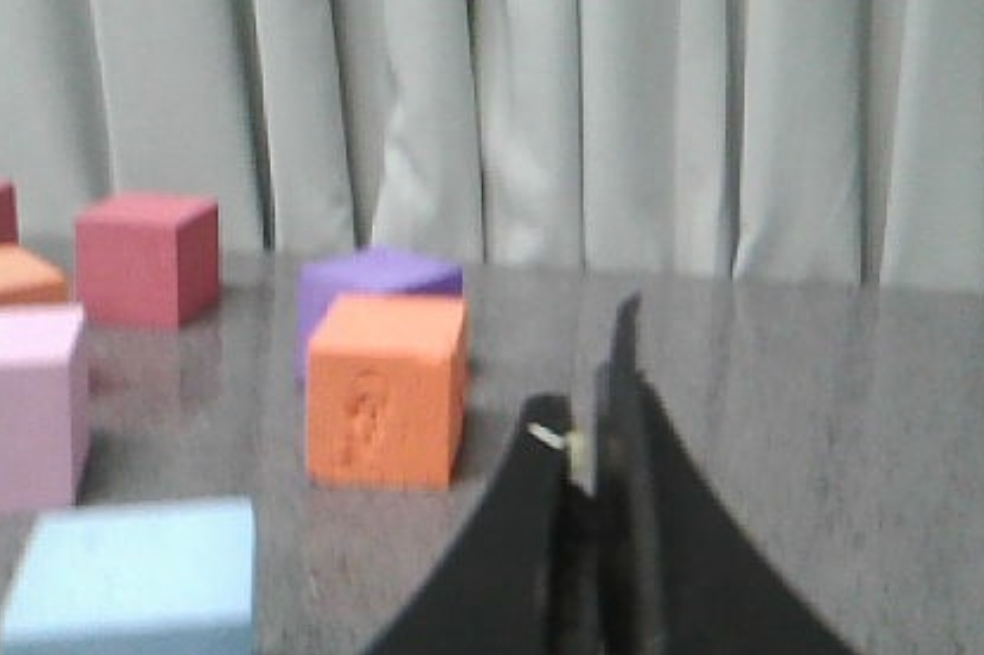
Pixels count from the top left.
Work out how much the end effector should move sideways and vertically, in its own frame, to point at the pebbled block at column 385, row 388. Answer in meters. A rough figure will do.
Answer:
left: 0.08 meters and down: 0.18 meters
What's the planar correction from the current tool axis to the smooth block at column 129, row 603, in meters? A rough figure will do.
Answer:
left: 0.12 meters and down: 0.14 meters
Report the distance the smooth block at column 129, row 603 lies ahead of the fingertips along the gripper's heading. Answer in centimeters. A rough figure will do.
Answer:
14 centimeters
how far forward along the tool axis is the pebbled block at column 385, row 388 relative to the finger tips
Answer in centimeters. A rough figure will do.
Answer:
32 centimeters
